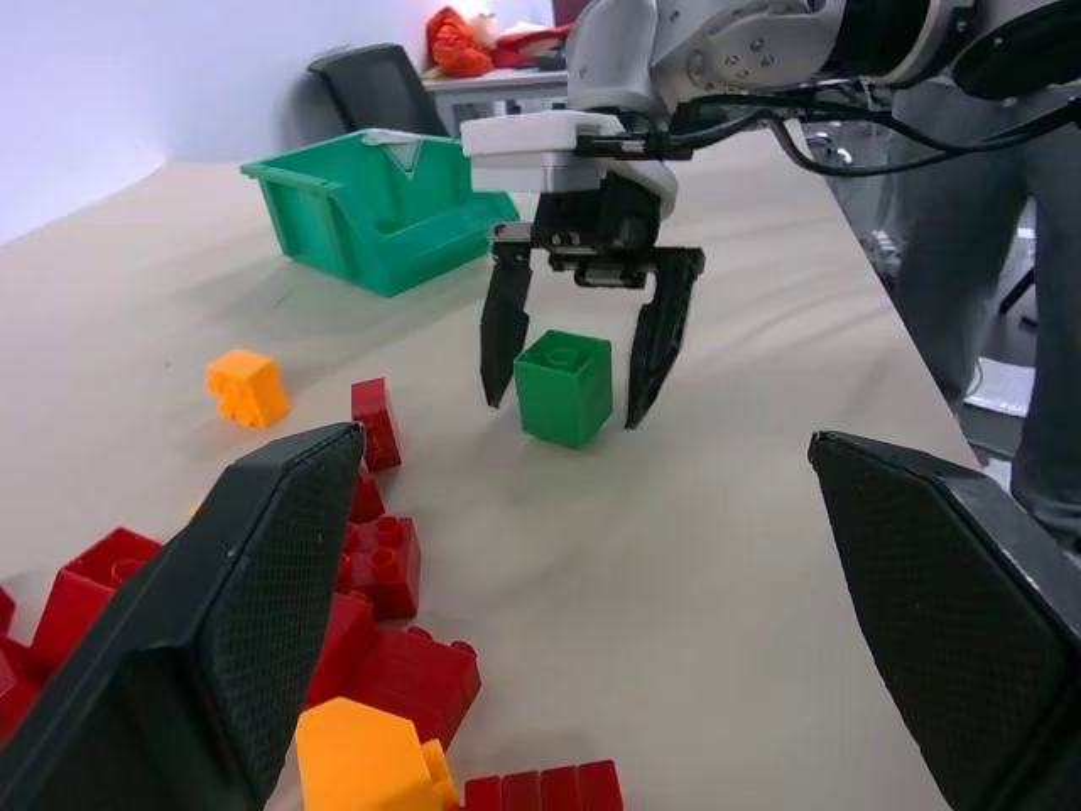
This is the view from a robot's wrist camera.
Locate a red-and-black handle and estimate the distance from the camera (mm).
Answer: Red-and-black handle not found
